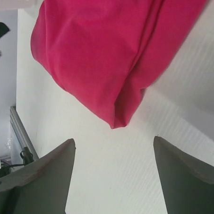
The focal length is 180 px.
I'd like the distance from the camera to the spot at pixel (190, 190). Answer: 3.1 inches
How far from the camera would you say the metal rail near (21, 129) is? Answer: 23.8 inches
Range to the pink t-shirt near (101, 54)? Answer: 7.3 inches
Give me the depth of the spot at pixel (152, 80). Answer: 7.1 inches
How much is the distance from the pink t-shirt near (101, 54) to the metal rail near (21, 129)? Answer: 20.2 inches
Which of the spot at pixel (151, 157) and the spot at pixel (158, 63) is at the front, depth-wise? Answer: the spot at pixel (158, 63)
